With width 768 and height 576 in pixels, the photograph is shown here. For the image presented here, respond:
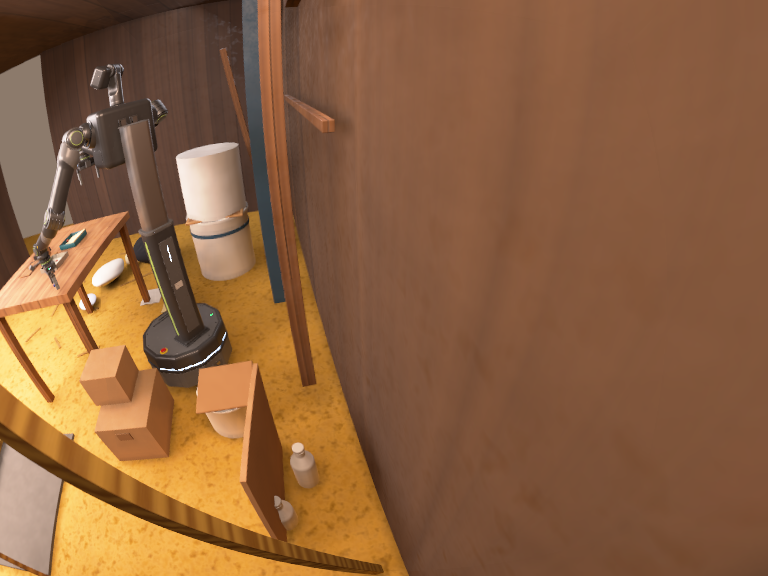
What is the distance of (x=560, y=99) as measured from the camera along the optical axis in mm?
205

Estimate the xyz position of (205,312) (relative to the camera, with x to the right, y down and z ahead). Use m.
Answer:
(-1.059, 0.145, 1.960)

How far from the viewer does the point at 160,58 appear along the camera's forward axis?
8.811 feet

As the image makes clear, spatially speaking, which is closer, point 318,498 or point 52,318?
point 318,498

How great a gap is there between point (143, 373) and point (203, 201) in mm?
1352

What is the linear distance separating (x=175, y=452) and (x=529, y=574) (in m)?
1.711

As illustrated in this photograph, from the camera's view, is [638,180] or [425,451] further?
[425,451]

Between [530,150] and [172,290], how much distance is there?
5.701ft

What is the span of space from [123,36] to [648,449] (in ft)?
14.797

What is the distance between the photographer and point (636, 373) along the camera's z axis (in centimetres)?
18.4

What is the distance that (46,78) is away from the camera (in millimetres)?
2199

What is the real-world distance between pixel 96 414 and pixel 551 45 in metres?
2.409

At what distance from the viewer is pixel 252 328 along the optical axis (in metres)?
2.254

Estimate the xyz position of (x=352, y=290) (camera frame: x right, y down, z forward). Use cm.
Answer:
(-9.3, 0.7, 106.3)

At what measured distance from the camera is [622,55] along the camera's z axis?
0.145 metres

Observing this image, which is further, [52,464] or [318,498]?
[318,498]

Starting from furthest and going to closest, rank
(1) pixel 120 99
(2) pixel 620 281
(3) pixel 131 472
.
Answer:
(3) pixel 131 472 → (1) pixel 120 99 → (2) pixel 620 281

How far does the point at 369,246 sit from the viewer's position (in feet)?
2.563

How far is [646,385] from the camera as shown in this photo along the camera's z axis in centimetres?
17.6

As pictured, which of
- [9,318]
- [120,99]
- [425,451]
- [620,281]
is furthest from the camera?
[9,318]

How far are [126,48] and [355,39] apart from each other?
3.752 metres

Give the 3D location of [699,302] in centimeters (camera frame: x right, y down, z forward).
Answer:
(16.4, 0.8, 13.7)

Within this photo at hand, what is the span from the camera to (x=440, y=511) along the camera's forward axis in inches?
23.47
